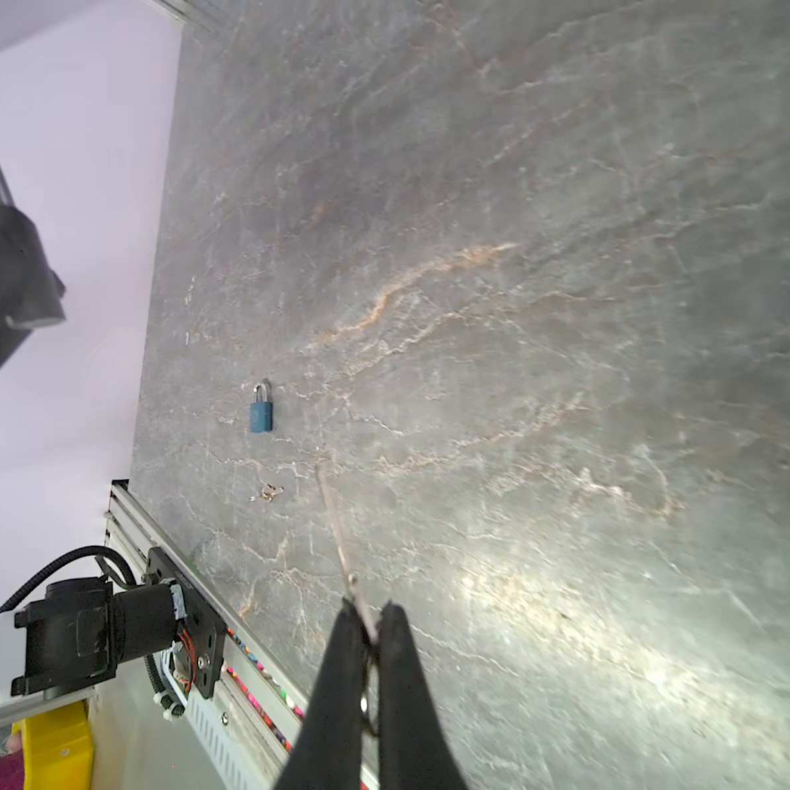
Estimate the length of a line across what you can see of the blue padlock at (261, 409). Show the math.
Physical span ≈ 4.6 cm
Endpoints: (261, 381), (261, 432)
Apparent span = 432 - 381 = 51 px
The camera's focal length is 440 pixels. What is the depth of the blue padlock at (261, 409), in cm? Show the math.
Distance = focal length * physical span / apparent span = 440 * 4.6 / 51 = 39.7 cm
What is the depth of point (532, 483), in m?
0.21
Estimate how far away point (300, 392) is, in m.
0.36
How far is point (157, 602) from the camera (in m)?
0.45
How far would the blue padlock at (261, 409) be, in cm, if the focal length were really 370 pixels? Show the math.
Distance = focal length * physical span / apparent span = 370 * 4.6 / 51 = 33.4 cm
